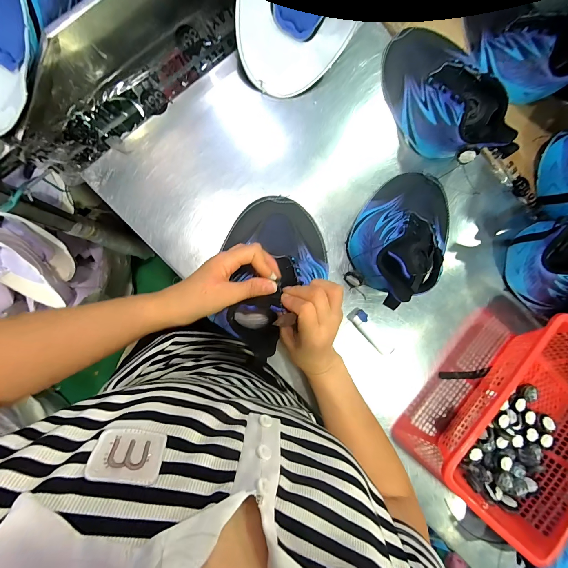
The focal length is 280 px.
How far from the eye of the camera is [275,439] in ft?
0.747

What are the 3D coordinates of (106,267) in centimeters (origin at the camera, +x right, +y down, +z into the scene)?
(-47.6, -4.5, 75.7)

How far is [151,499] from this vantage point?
0.167m

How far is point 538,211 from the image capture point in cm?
48.2

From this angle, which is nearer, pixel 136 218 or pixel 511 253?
pixel 136 218

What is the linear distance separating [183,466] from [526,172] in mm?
632

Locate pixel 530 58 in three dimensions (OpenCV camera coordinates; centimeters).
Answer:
(36.3, -33.1, 41.6)

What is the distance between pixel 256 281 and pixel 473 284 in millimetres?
370

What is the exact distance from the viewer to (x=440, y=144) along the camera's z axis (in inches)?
16.74

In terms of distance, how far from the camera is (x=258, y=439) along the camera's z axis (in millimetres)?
221

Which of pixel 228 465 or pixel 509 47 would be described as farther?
pixel 509 47

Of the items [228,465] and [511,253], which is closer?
[228,465]

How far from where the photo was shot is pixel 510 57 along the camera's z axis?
1.413ft

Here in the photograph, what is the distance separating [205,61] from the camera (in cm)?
40.1

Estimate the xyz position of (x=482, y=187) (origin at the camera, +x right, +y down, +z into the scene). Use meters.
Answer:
(0.331, -0.160, 0.470)

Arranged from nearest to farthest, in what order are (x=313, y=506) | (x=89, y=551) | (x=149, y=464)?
1. (x=89, y=551)
2. (x=149, y=464)
3. (x=313, y=506)

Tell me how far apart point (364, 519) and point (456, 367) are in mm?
328

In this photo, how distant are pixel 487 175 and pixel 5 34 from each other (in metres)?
0.679

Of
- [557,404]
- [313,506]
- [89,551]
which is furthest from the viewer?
[557,404]

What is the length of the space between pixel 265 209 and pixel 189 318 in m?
0.195

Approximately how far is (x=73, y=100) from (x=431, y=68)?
50.5 cm

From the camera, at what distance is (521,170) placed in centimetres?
47.2

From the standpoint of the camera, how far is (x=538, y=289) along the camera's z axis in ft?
1.441
